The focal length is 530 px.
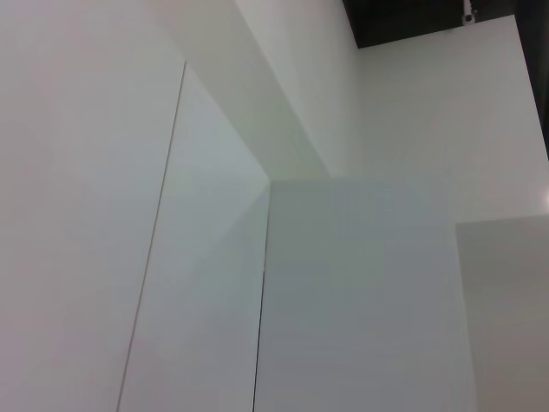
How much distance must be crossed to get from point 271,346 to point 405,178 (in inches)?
17.76

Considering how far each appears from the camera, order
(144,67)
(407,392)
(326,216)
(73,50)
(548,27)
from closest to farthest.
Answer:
(73,50)
(144,67)
(407,392)
(326,216)
(548,27)

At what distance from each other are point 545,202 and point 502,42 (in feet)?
2.78

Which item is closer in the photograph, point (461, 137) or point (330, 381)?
point (330, 381)

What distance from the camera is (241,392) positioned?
949 millimetres

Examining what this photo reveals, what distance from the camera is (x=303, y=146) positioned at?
157.9cm

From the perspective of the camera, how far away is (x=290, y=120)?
59.10 inches

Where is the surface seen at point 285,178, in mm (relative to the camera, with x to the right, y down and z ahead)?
(30, -74, 1395)

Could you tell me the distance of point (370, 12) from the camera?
270.0cm

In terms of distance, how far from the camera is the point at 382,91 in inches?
100.00

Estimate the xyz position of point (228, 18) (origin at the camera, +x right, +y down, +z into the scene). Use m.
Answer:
(-0.105, -0.430, 1.220)

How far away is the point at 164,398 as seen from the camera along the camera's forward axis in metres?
0.71

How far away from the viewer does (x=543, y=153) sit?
2.12 m

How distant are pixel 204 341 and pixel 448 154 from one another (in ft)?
5.62

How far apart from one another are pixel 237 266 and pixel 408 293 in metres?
0.33

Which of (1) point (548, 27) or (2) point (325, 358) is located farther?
(1) point (548, 27)

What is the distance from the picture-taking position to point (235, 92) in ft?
3.83

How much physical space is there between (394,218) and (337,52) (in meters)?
1.32

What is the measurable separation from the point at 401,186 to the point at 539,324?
3.481 feet

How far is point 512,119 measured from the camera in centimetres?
224.0

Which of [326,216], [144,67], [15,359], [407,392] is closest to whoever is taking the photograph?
[15,359]

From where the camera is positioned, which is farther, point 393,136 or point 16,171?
point 393,136

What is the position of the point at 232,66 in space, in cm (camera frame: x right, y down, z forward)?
(-9.4, -31.5, 119.2)
